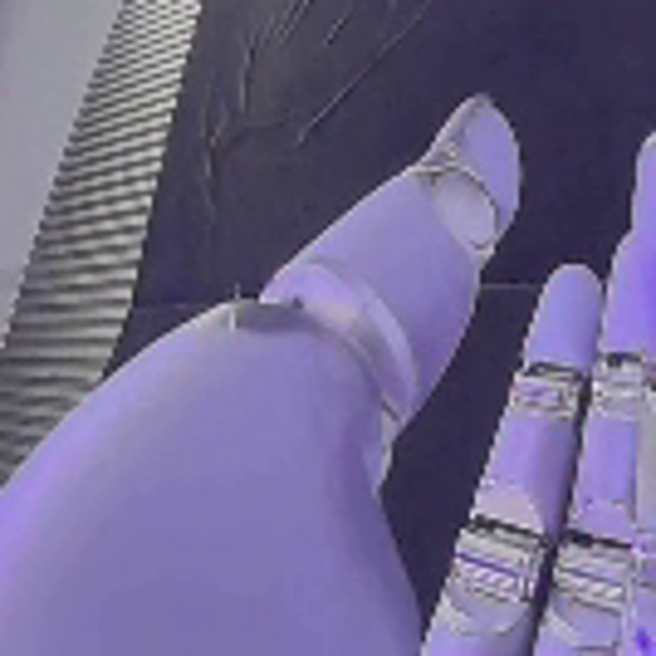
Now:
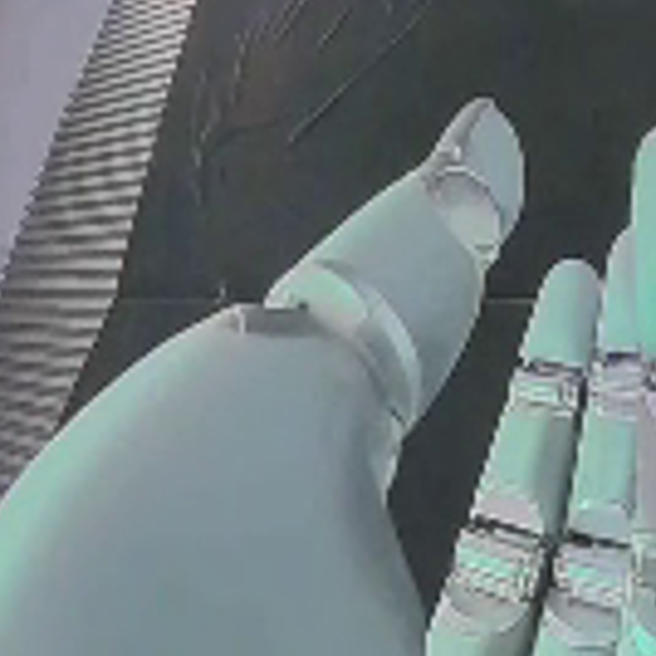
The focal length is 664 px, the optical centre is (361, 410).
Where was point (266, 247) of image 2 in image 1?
[276, 249]
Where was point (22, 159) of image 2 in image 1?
[33, 176]
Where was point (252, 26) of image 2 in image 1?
[257, 30]
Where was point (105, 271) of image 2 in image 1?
[119, 282]
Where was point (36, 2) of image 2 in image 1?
[42, 21]
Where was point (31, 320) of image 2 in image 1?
[48, 336]
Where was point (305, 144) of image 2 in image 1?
[316, 142]
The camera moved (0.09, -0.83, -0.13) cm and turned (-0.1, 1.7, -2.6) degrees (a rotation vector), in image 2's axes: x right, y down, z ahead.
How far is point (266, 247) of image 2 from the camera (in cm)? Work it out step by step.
Same point in image 1: (276, 249)
Lens distortion: too large to triangulate
Depth ≈ 100.0 cm
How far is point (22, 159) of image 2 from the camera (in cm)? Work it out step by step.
Same point in image 1: (33, 176)
Lens distortion: too large to triangulate
Depth ≈ 149.9 cm
